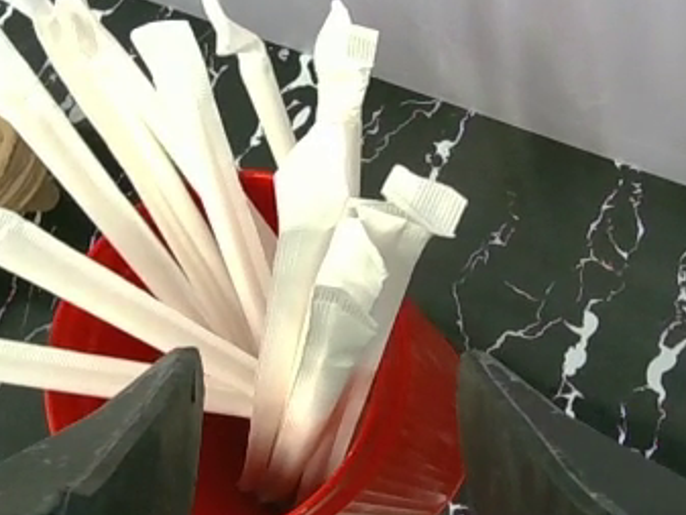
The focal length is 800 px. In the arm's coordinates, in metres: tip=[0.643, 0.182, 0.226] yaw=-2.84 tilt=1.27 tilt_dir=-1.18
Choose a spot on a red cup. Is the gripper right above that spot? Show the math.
Red cup: at (369, 459)
Going straight down, the gripper lands at: (407, 438)
Error right in the picture ≈ -0.009 m
Error up in the picture ≈ -0.007 m
Picture right, in the arm's axes = (cos(yaw), sin(yaw)) = (cos(-2.84), sin(-2.84)) = (-0.955, -0.297)
Picture up, in the arm's axes = (-sin(yaw), cos(yaw)) = (0.297, -0.955)
Move = error right · picture right + error up · picture up = -0.009 · (-0.955, -0.297) + (-0.007) · (0.297, -0.955) = (0.007, 0.009) m
Goal = tip + move = (0.643, 0.182) + (0.007, 0.009) = (0.650, 0.191) m
Length of the move = √(0.007² + 0.009²) = 0.011 m
Lined up (within 0.02 m)? 0.011 < 0.02, so yes
